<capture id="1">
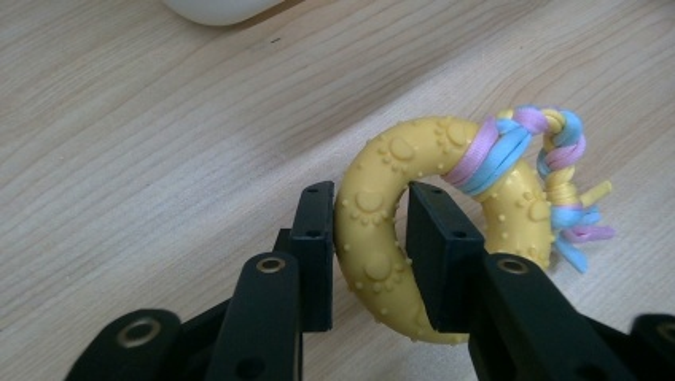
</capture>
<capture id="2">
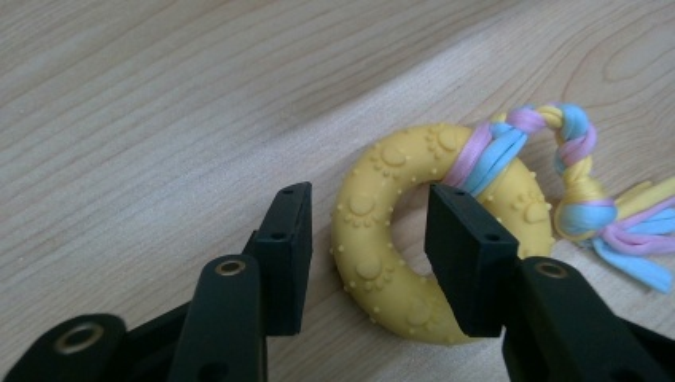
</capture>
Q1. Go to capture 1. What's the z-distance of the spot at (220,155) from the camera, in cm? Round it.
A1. 16 cm

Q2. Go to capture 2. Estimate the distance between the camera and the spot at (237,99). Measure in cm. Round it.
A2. 13 cm

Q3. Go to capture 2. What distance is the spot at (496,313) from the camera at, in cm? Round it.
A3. 7 cm

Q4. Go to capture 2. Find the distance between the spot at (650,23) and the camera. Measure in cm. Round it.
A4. 15 cm

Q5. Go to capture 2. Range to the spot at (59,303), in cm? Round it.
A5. 11 cm

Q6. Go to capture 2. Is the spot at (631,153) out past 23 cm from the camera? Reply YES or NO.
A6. NO

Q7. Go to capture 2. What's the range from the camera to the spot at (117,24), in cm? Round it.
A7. 14 cm

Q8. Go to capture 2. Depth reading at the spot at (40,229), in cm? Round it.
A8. 12 cm

